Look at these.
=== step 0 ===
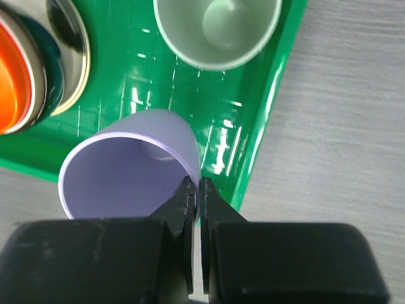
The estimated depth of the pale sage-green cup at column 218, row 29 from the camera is 25 cm.
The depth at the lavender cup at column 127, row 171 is 19 cm.
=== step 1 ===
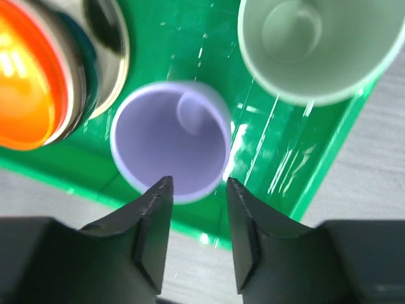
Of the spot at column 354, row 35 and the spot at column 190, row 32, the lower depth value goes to the spot at column 354, row 35.
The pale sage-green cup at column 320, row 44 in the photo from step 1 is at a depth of 20 cm.
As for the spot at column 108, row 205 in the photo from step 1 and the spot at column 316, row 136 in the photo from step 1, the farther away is the spot at column 108, row 205 in the photo from step 1.
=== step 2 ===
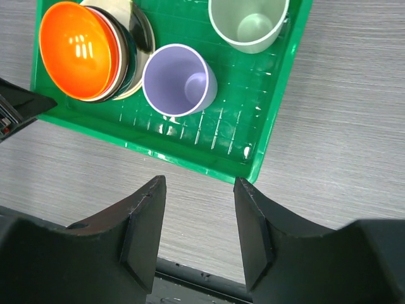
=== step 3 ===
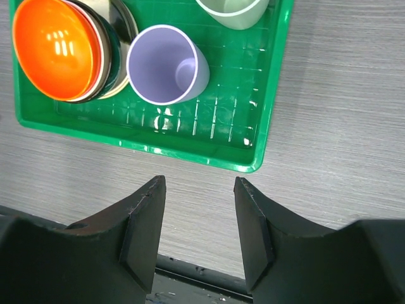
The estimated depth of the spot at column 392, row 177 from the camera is 31 cm.
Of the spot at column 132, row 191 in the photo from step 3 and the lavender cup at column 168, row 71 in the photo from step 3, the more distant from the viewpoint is the spot at column 132, row 191 in the photo from step 3.
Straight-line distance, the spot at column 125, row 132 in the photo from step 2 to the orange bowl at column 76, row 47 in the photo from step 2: 13 cm.
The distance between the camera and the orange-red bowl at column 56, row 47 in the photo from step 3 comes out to 30 cm.
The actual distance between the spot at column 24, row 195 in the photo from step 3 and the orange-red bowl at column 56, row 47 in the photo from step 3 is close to 33 cm.
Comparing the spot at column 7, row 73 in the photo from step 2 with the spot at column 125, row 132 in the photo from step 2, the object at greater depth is the spot at column 7, row 73 in the photo from step 2.
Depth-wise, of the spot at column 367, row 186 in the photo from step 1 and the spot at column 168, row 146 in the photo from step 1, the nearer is the spot at column 168, row 146 in the photo from step 1.
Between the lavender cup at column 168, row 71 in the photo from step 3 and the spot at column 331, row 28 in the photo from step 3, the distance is 21 cm.
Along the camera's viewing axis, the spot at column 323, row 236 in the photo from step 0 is 3 cm out.
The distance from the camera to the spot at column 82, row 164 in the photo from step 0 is 14 cm.
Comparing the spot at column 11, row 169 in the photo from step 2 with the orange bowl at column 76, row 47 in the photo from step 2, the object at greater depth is the spot at column 11, row 169 in the photo from step 2.
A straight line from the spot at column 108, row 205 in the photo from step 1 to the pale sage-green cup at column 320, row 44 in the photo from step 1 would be 24 cm long.
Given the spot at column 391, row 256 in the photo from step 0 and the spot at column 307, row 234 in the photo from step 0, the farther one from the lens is the spot at column 391, row 256 in the photo from step 0.
